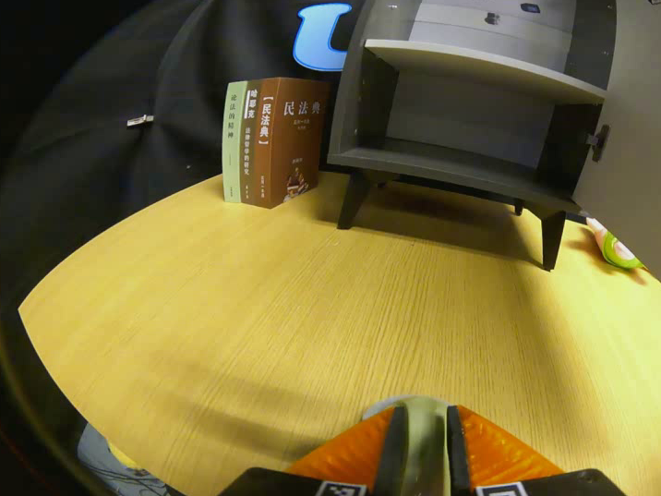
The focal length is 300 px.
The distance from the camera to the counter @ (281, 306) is 294mm.
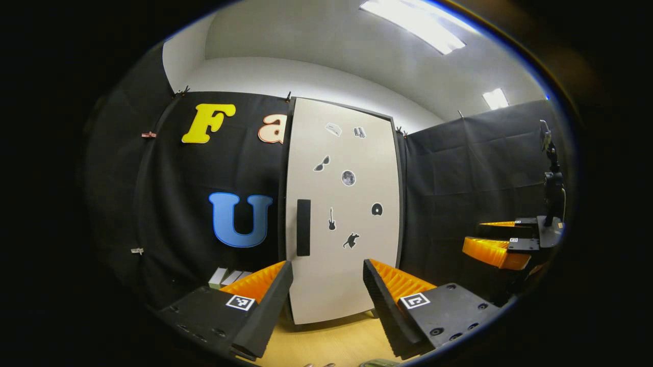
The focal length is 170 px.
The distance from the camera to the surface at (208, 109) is 693mm.
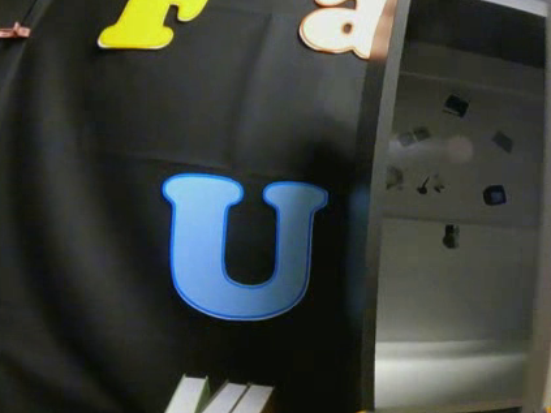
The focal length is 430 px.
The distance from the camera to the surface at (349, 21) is 901mm.
